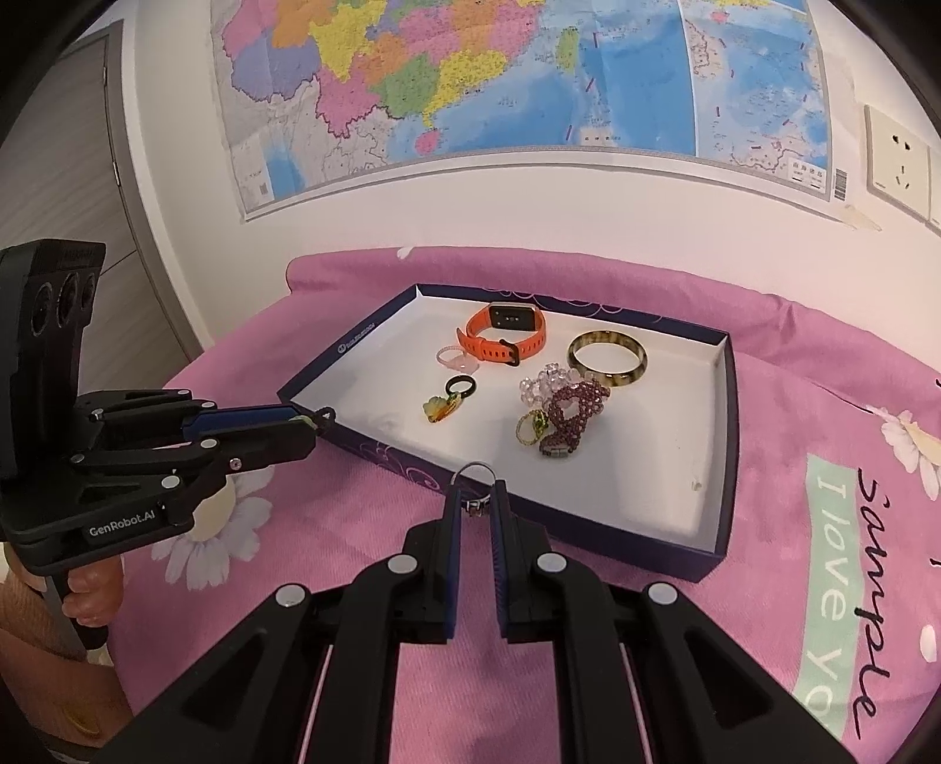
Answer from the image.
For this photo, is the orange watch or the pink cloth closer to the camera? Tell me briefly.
Pretty sure it's the pink cloth.
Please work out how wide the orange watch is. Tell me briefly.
Around 72 mm, I'd say.
